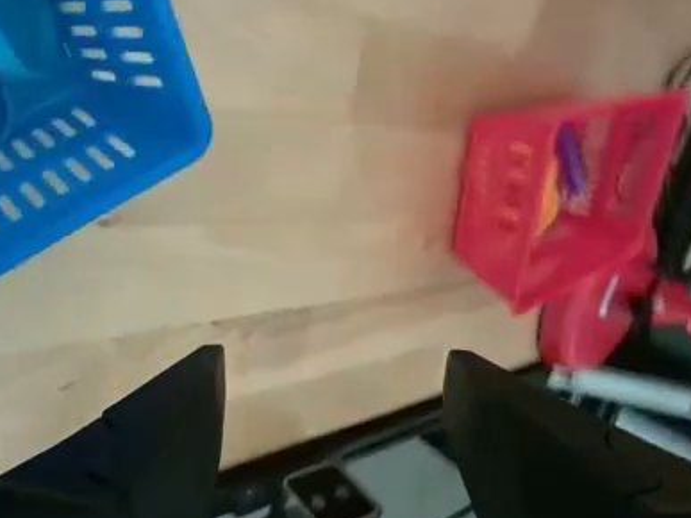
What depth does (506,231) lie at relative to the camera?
359 millimetres

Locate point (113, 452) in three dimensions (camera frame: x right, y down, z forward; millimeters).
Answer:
(-26, 22, 62)

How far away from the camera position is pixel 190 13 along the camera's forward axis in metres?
0.222

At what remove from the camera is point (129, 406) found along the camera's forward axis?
0.245 feet

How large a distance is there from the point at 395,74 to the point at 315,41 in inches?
2.47

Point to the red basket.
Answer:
(557, 193)

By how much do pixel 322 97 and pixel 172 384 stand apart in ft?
0.759

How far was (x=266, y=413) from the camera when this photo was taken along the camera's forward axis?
363mm

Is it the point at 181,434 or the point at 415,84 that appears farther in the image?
the point at 415,84

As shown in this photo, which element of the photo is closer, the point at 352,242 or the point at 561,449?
the point at 561,449

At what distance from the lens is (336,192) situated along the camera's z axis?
1.079ft

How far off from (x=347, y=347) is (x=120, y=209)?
0.205 meters

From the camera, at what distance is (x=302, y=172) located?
0.304 m

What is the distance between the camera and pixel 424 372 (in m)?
0.485

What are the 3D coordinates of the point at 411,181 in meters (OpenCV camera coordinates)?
(0.040, -0.048, 0.371)

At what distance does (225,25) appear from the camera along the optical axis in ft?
0.774

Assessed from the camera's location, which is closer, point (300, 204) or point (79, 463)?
point (79, 463)

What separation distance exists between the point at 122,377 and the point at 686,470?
259 millimetres
